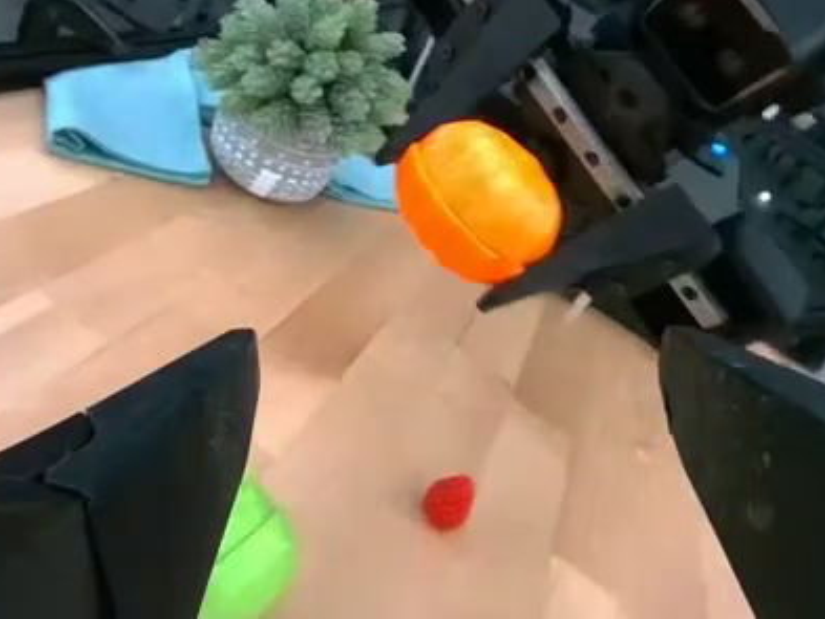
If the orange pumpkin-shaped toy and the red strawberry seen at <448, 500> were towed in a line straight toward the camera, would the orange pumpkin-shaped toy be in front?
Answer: Yes
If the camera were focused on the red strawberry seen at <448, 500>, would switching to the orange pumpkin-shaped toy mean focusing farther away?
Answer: No
